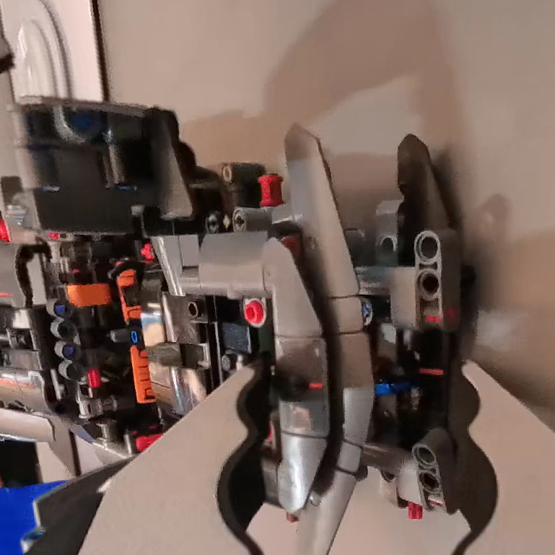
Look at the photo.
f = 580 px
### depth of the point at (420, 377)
I'd say 146mm.

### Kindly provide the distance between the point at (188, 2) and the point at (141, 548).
The distance is about 222mm.

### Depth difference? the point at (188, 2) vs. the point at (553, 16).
My estimate is 129mm.

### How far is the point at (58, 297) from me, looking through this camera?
240mm.

